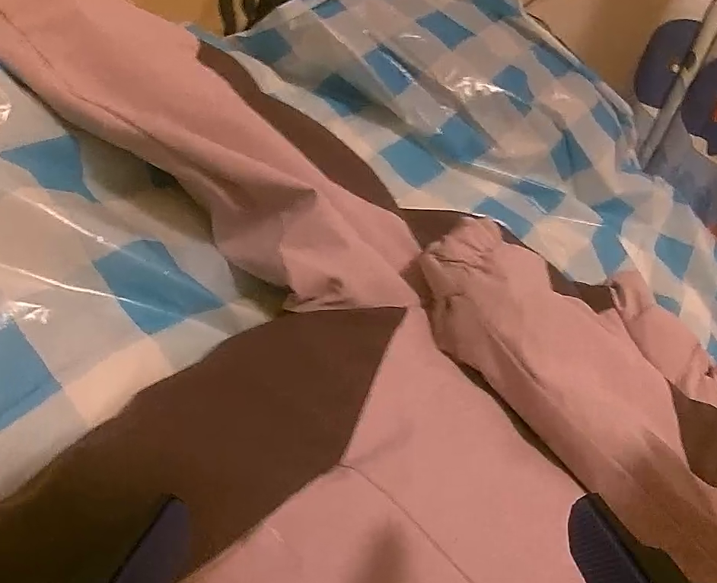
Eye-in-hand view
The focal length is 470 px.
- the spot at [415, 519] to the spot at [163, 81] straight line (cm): 28.3
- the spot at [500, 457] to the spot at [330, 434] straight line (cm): 9.4
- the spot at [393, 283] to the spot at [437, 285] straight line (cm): 3.1
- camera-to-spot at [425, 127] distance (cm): 48.4
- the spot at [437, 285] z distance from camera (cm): 28.9
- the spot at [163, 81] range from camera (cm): 25.5
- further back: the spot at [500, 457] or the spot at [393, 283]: spot at [393, 283]
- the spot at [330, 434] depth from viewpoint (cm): 21.2
